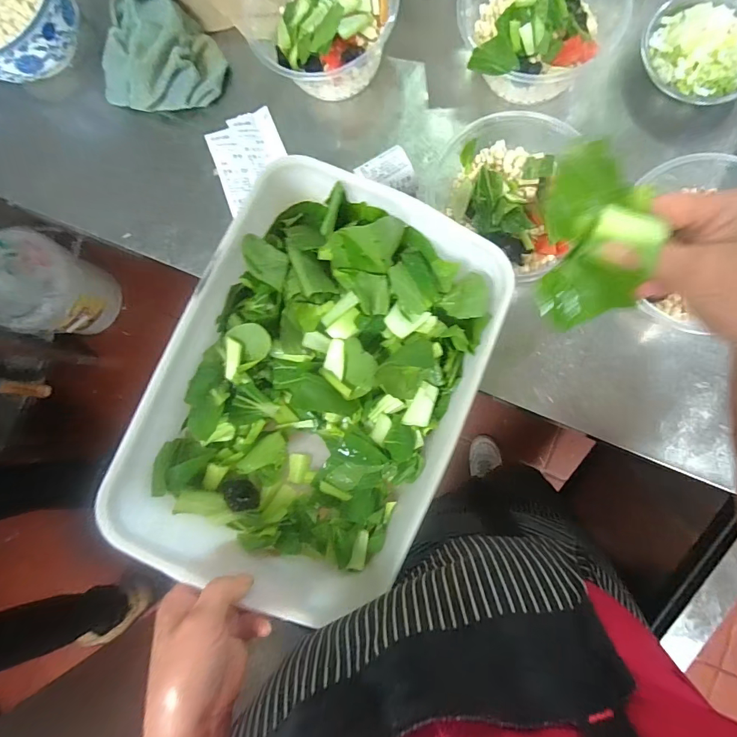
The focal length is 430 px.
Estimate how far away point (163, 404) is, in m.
0.31
